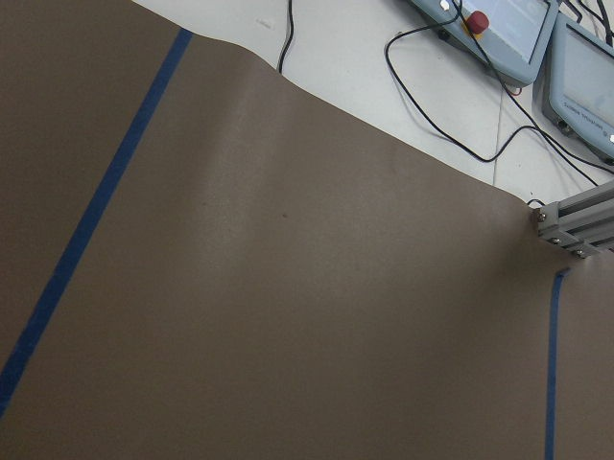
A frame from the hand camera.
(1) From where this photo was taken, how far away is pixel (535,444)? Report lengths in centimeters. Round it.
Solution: ~36 cm.
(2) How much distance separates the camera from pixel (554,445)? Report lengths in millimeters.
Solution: ~371 mm.
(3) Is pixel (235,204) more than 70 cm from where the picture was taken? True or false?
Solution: False.
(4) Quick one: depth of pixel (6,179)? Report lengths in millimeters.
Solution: ~266 mm.
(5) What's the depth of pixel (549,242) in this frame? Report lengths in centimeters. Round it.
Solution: ~44 cm.
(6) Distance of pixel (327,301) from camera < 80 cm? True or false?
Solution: True.
